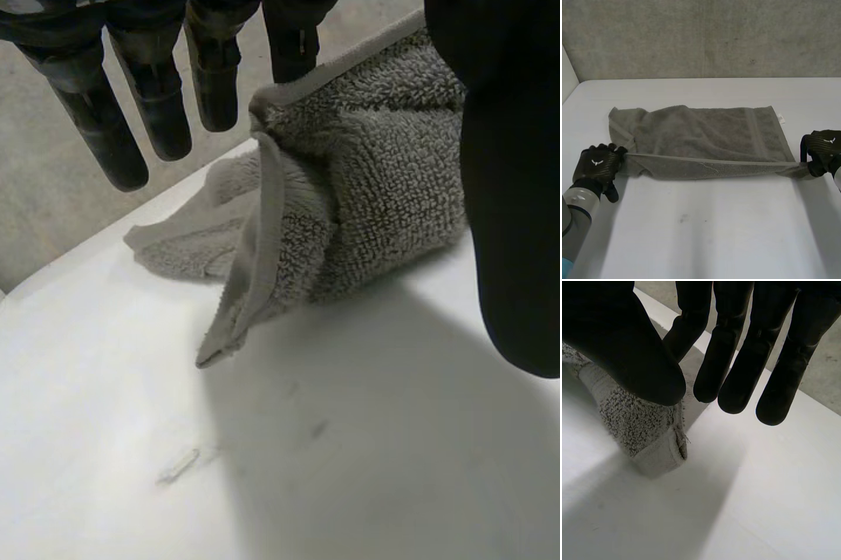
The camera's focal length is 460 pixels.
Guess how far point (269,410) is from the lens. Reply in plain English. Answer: Point (269,410) appears at a camera distance of 158 millimetres.
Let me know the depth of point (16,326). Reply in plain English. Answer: Point (16,326) is at a depth of 460 millimetres.
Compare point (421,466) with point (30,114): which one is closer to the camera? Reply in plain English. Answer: Of point (30,114) and point (421,466), the one nearer the lens is point (421,466).
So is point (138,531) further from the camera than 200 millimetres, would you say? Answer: No
